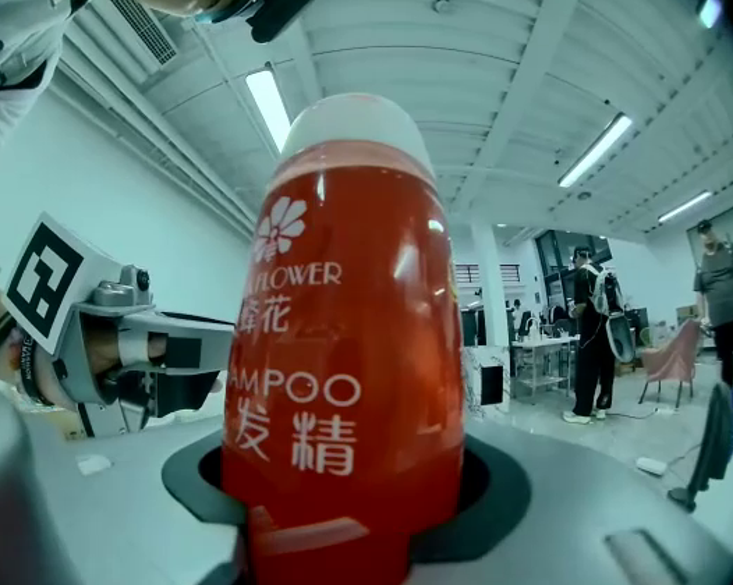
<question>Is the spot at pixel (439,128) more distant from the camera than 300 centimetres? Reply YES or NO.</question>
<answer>NO</answer>
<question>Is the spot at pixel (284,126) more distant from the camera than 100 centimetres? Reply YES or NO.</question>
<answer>YES</answer>
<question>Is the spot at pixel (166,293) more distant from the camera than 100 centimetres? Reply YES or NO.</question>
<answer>YES</answer>
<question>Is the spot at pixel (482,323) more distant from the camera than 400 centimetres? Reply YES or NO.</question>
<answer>NO</answer>
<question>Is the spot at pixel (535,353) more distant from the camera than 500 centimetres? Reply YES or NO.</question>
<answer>NO</answer>
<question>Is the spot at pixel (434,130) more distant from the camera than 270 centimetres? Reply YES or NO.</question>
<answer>NO</answer>
